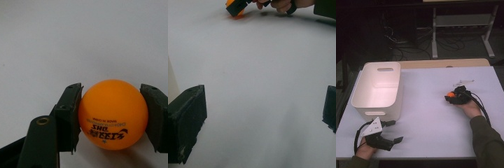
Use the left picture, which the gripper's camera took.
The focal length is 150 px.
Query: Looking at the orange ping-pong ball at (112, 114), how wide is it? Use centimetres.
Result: About 3.2 cm.
